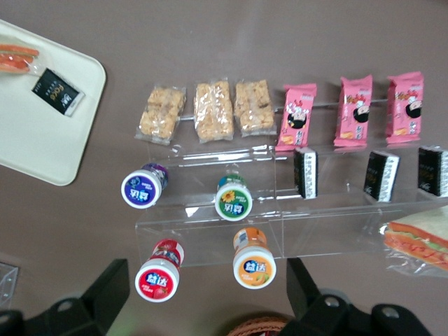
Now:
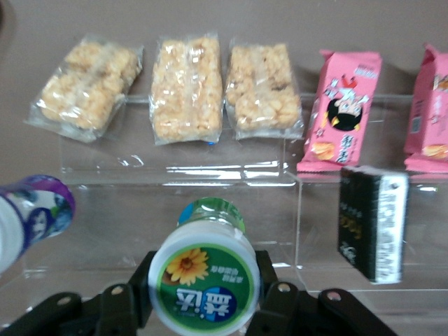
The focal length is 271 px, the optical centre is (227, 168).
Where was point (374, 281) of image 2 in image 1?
[305, 198]
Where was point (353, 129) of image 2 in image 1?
[302, 127]
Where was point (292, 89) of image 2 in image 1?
[270, 107]
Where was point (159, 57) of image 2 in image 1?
[196, 93]
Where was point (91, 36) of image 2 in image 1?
[157, 84]
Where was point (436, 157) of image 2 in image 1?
[348, 138]
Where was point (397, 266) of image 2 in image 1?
[314, 191]
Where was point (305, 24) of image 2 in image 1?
[277, 64]
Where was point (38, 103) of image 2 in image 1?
[139, 127]
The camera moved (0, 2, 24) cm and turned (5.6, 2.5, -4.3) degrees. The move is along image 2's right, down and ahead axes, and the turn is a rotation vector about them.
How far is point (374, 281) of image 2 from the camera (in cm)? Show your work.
Same point in image 1: (305, 198)
Lens distortion: small
Without the rotation = (305, 198) rotated by (-5.6, -2.5, 4.3) degrees = (290, 230)
Disparity in x = 290 - 374 = -84 px
Pixels from centre = 290 - 227 = 63 px
Depth = (focal length * move right - pixels from centre * move ahead) / disparity = (271 * 0 - 63 * 24) / (-84) = (0 - 1512) / (-84) = -1512 / (-84) = 18.0 cm
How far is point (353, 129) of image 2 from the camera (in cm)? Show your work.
Same point in image 1: (302, 127)
Lens distortion: small
Without the rotation = (302, 127) rotated by (-5.6, -2.5, 4.3) degrees = (291, 159)
Disparity in x = 291 - 353 = -62 px
Pixels from centre = 291 - 227 = 64 px
Depth = (focal length * move right - pixels from centre * move ahead) / disparity = (271 * 0 - 64 * 24) / (-62) = (0 - 1536) / (-62) = -1536 / (-62) = 24.8 cm
